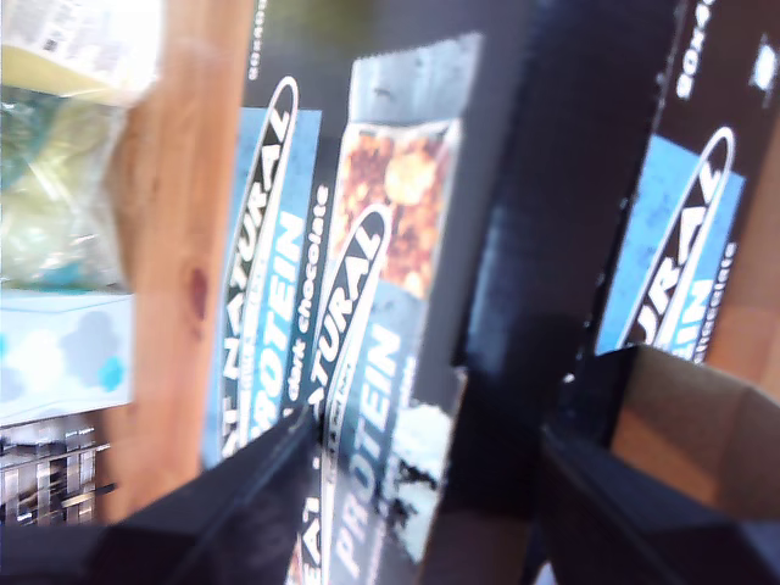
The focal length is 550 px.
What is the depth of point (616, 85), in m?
0.093
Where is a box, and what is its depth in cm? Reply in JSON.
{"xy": [66, 341], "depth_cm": 44.0}
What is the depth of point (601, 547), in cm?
8.9
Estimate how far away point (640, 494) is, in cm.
8.7
